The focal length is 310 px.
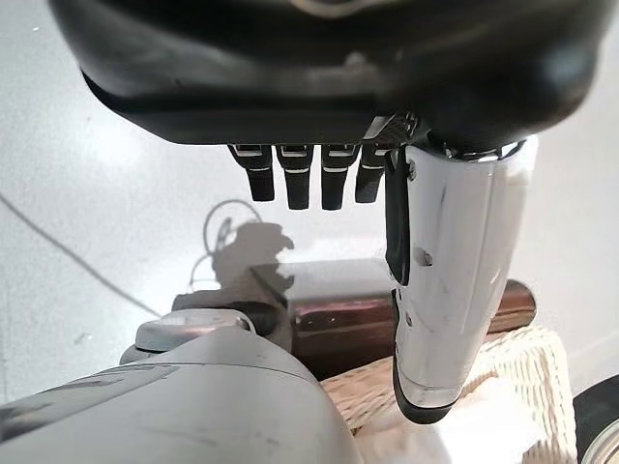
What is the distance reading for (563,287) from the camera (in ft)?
1.620

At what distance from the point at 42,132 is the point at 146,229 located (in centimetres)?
17.0

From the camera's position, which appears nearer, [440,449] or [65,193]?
[440,449]

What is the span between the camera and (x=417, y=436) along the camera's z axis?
19.5 cm

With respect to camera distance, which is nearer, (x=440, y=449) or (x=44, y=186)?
(x=440, y=449)

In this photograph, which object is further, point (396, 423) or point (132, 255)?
point (132, 255)

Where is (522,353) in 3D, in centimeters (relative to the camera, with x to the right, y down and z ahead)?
(13.5, 8.3, 20.6)

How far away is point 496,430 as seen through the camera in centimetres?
20.8

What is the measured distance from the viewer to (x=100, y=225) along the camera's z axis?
0.387 metres

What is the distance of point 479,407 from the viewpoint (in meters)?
0.208

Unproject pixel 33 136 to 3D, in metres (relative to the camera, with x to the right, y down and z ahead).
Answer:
(-0.345, -0.110, 0.379)

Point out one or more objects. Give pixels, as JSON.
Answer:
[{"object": "brown stand", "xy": [387, 308]}]

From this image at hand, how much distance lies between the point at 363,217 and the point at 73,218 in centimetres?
37.2

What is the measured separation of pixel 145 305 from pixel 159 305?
1.7 cm

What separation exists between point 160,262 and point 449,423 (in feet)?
1.139

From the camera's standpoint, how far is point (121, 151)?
39.8 centimetres

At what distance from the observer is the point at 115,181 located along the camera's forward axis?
39.4 centimetres

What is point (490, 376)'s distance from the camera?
0.705 ft
